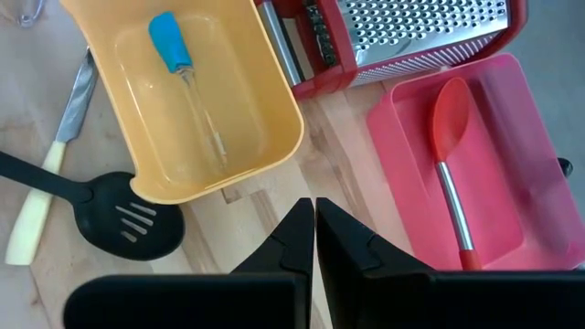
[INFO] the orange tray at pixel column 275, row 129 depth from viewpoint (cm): 29.7
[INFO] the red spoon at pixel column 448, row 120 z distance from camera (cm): 36.6
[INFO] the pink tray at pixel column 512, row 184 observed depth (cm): 39.2
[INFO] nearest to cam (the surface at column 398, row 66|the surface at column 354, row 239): surface at column 354, row 239
